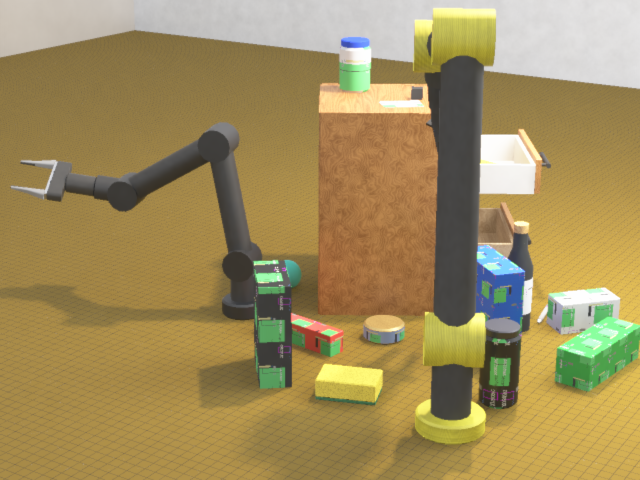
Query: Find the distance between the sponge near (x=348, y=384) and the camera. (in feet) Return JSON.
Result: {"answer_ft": 7.4}
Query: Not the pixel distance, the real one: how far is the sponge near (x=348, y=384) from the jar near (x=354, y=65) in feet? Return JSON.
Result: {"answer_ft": 2.6}
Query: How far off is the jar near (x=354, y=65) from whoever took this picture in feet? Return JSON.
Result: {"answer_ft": 8.9}
